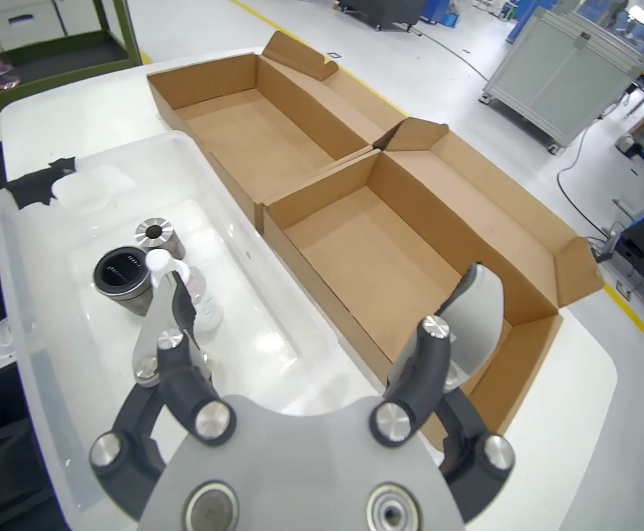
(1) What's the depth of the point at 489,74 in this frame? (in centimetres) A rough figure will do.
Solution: About 270 centimetres
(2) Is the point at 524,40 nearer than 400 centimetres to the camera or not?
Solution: Yes
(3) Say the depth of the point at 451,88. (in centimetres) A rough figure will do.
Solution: About 227 centimetres
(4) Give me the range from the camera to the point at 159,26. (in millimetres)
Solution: About 1930 millimetres
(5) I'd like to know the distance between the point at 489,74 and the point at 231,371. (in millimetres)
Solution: About 4045 millimetres
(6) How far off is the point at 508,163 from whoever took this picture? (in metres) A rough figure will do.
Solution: About 1.77 metres
